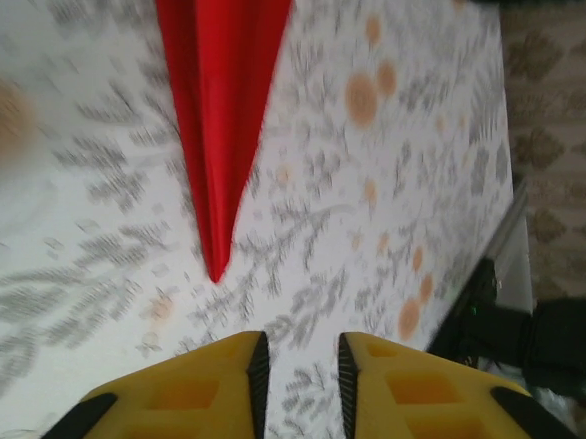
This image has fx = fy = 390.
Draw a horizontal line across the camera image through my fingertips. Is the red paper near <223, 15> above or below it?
Above.
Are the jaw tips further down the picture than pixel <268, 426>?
No.
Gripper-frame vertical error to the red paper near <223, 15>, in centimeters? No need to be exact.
7 cm up.
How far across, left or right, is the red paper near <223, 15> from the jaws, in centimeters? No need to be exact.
4 cm to the left.
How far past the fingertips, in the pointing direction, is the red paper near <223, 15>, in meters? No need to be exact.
About 0.13 m.
